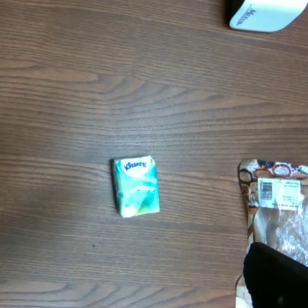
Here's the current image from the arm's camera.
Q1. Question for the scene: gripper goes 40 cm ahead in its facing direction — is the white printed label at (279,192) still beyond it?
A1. No

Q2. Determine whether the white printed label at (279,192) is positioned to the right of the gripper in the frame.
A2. Yes

